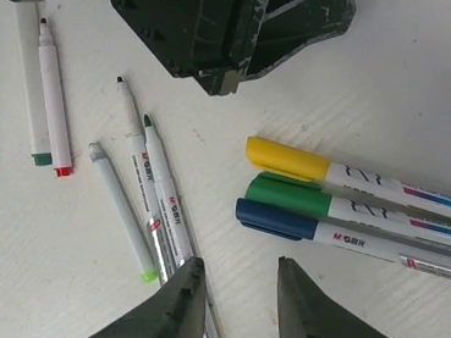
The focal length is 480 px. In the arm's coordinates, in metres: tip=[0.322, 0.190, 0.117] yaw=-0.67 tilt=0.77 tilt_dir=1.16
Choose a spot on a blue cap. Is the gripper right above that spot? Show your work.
Blue cap: at (257, 215)
Where the gripper would land: (288, 223)
Gap right in the image ≈ -0.015 m
Gap up in the image ≈ 0.003 m
Image right, in the arm's axes = (cos(yaw), sin(yaw)) = (cos(-0.67), sin(-0.67)) = (0.784, -0.621)
Image up, in the arm's axes = (-sin(yaw), cos(yaw)) = (0.621, 0.784)
Move = gap right * image right + gap up * image up = -0.015 * (0.784, -0.621) + 0.003 * (0.621, 0.784) = (-0.010, 0.012) m
New position = tip + move = (0.322, 0.190) + (-0.010, 0.012) = (0.312, 0.202) m
Length of the move = sqrt((-0.010)^2 + 0.012^2) = 0.016 m
Lined up (within 0.02 m)? 0.016 < 0.02, so yes
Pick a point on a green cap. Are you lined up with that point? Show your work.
Green cap: at (286, 193)
Where the gripper would land: (288, 223)
Gap right in the image ≈ -0.001 m
Gap up in the image ≈ 0.014 m
Image right, in the arm's axes = (cos(yaw), sin(yaw)) = (cos(-0.67), sin(-0.67)) = (0.784, -0.621)
Image up, in the arm's axes = (-sin(yaw), cos(yaw)) = (0.621, 0.784)
Move = gap right * image right + gap up * image up = -0.001 * (0.784, -0.621) + 0.014 * (0.621, 0.784) = (0.008, 0.012) m
New position = tip + move = (0.322, 0.190) + (0.008, 0.012) = (0.330, 0.202) m
Length of the move = sqrt(0.008^2 + 0.012^2) = 0.014 m
Lined up (within 0.02 m)? 0.014 < 0.02, so yes
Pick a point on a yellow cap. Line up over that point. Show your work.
Yellow cap: at (284, 160)
Where the gripper would land: (288, 223)
Gap right in the image ≈ -0.002 m
Gap up in the image ≈ 0.030 m
Image right, in the arm's axes = (cos(yaw), sin(yaw)) = (cos(-0.67), sin(-0.67)) = (0.784, -0.621)
Image up, in the arm's axes = (-sin(yaw), cos(yaw)) = (0.621, 0.784)
Move = gap right * image right + gap up * image up = -0.002 * (0.784, -0.621) + 0.030 * (0.621, 0.784) = (0.017, 0.025) m
New position = tip + move = (0.322, 0.190) + (0.017, 0.025) = (0.339, 0.215) m
Length of the move = sqrt(0.017^2 + 0.025^2) = 0.030 m
Already lined up (within 0.02 m)? 0.030 >= 0.02, so no
